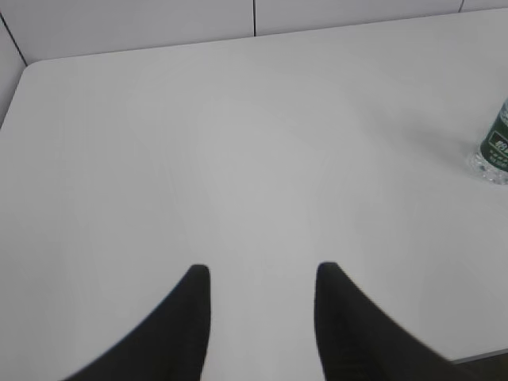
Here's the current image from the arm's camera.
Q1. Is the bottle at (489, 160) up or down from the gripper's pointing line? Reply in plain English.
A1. You'd move down.

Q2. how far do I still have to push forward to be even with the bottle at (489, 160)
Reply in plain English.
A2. Around 0.329 m forward.

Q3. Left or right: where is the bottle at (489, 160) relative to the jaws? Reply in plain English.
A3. Confirmed: right.

